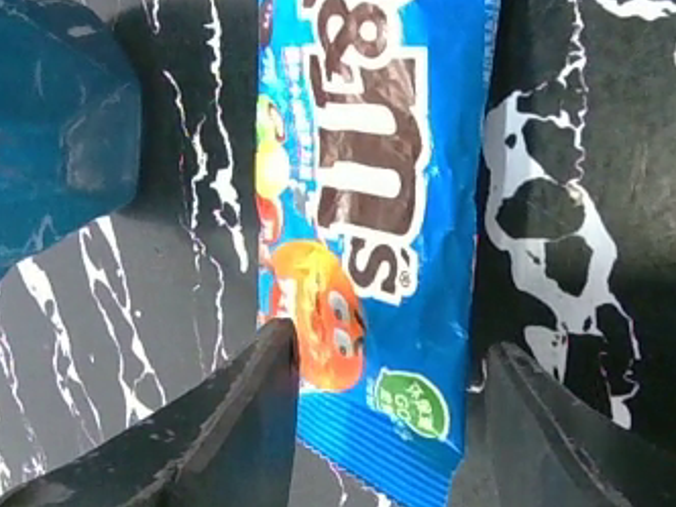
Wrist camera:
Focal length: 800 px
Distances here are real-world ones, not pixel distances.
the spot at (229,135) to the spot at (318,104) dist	62 mm
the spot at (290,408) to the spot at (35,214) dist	101 mm
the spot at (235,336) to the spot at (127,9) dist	96 mm
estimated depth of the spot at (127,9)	227 mm
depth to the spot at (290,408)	138 mm
